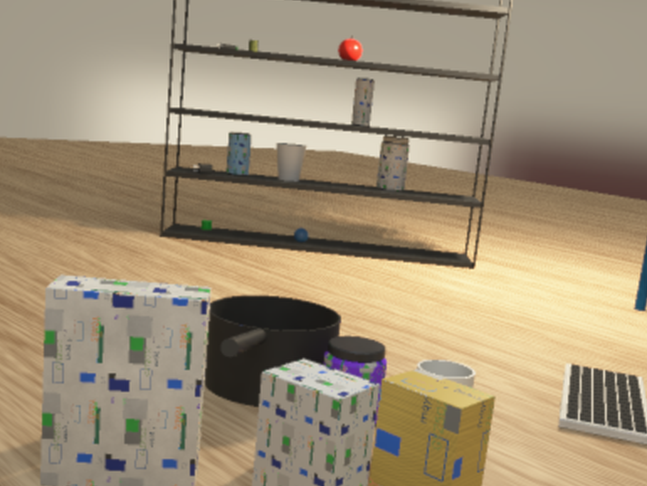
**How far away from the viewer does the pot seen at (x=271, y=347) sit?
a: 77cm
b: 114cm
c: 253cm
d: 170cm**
b

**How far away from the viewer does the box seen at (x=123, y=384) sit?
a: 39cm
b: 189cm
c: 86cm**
c

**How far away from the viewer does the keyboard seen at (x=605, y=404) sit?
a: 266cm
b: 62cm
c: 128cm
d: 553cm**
c

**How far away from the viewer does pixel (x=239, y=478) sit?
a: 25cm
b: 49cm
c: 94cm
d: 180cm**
c

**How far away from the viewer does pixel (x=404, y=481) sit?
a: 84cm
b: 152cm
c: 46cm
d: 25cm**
a

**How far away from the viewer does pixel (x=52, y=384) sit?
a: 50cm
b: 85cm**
b

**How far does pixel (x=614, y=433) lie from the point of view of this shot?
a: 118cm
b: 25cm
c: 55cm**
a

